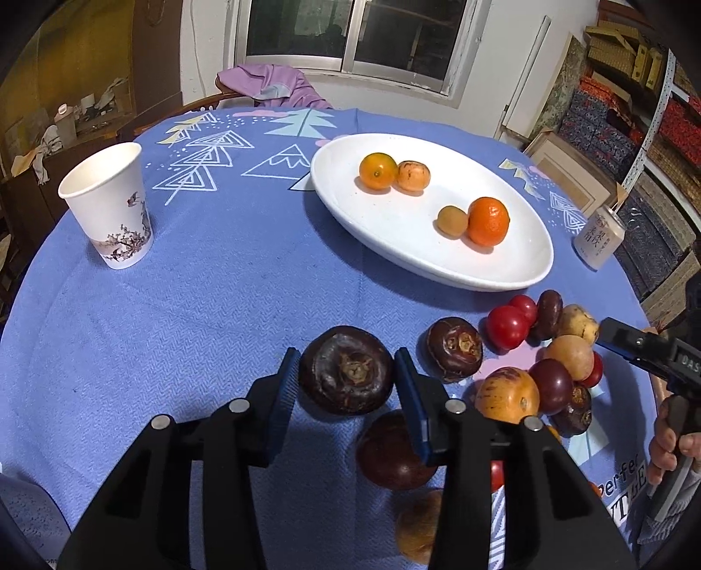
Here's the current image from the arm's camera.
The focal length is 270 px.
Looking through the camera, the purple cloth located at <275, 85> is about 741 mm away.
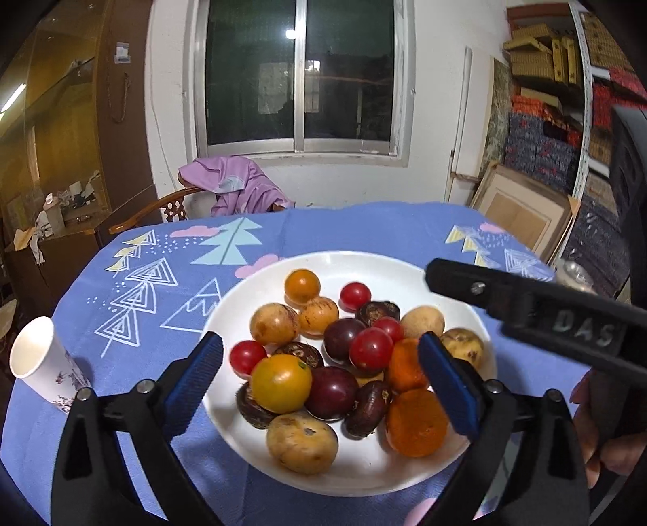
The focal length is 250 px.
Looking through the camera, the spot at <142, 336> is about 220 mm away.
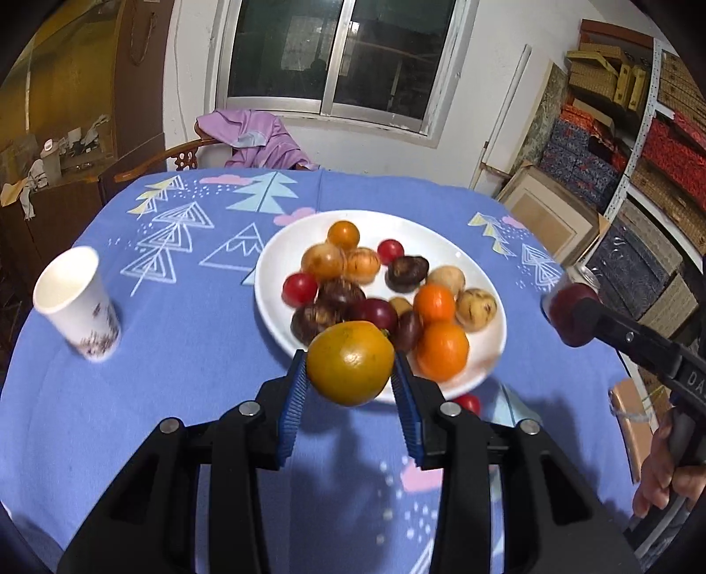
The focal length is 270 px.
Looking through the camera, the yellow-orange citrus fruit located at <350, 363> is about 101 mm away.
